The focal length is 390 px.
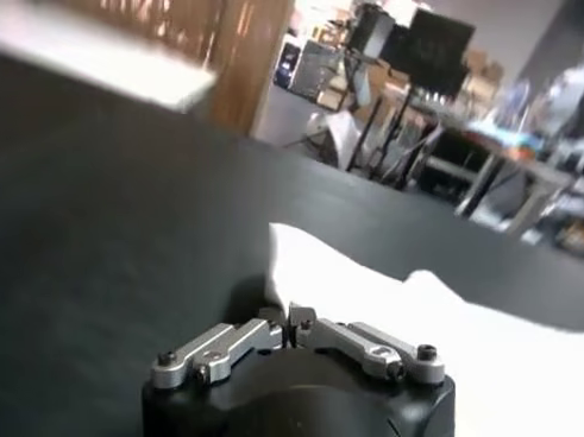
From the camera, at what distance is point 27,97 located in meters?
0.417

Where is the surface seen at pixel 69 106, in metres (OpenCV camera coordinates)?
(-0.260, -0.131, 0.439)

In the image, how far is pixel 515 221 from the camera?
1.769 m

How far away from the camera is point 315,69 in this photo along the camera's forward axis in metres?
5.961

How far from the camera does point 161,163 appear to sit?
396 mm

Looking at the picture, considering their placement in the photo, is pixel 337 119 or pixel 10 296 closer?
pixel 10 296

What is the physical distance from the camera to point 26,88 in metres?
0.438

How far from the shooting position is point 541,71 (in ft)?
20.586

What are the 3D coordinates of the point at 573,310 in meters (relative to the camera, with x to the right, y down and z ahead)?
(0.317, 0.104, 0.455)

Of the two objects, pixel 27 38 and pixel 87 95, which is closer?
pixel 87 95

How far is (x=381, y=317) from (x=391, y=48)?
3.004 m

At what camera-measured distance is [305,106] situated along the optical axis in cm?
546.8

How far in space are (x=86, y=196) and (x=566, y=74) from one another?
3110 mm

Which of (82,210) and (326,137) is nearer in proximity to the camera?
(82,210)

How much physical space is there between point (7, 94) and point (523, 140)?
1.967 m

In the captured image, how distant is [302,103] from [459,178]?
255.2 centimetres

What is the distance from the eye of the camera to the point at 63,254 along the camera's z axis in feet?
0.763

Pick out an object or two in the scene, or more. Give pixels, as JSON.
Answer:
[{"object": "cloth", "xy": [446, 343]}]
